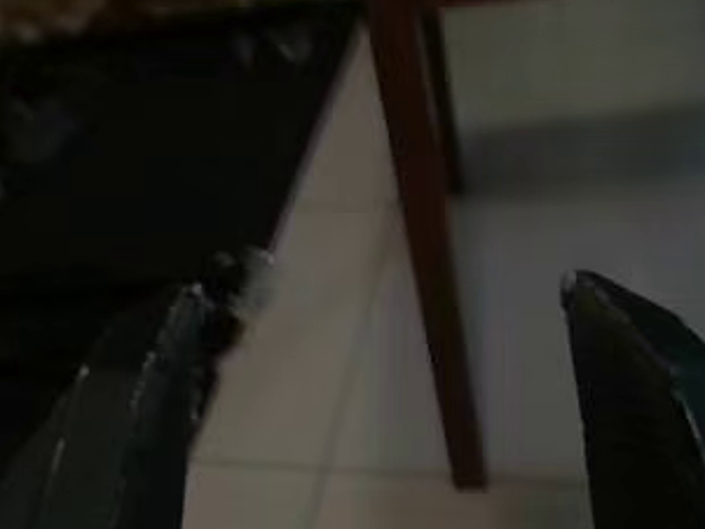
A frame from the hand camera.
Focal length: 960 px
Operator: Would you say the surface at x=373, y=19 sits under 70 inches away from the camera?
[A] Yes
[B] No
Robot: A
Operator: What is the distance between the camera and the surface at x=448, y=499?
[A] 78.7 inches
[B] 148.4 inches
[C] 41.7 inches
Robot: C
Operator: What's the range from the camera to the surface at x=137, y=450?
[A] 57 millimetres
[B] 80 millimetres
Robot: B
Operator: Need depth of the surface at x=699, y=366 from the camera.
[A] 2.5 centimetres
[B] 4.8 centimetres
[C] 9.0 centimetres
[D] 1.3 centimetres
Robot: C
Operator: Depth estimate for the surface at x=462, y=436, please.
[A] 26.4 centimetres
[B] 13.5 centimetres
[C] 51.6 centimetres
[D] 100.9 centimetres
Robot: D
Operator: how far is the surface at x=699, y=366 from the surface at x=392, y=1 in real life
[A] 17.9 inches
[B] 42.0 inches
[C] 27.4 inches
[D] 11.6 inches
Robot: C
